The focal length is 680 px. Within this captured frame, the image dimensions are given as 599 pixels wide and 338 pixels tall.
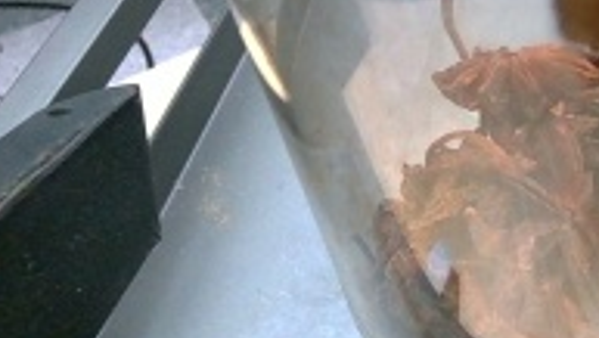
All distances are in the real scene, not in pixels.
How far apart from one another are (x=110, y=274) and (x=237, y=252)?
0.332 ft

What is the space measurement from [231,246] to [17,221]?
0.118 meters

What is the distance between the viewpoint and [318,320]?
6.68 inches

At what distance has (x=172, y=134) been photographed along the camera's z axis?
198mm

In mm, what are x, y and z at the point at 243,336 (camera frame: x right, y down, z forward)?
(-12, 40, 172)

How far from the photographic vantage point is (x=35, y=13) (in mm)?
1361

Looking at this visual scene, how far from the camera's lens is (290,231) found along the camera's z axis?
184 mm

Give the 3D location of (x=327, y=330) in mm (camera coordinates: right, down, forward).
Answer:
(8, 39, 168)

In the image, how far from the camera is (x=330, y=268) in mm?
176

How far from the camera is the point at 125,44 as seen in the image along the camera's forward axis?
0.165 m

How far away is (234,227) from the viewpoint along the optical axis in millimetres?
188

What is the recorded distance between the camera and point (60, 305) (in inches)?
2.98
